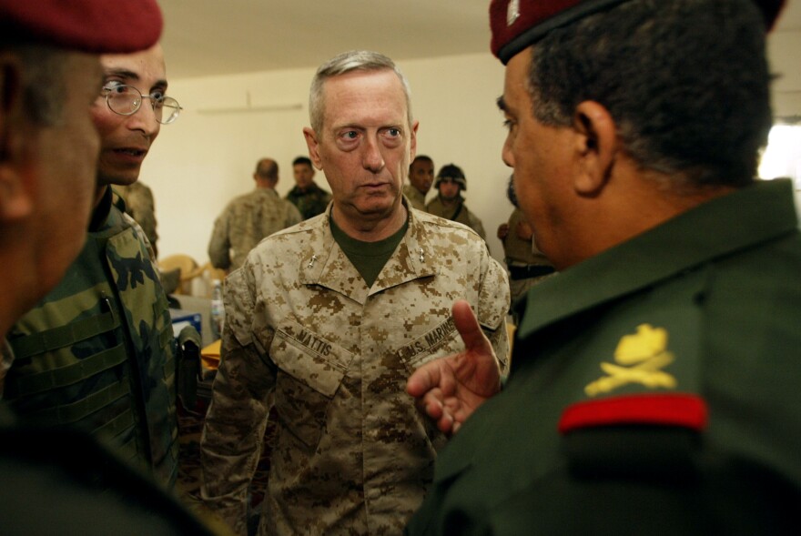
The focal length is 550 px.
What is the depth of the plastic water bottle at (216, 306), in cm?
291.2
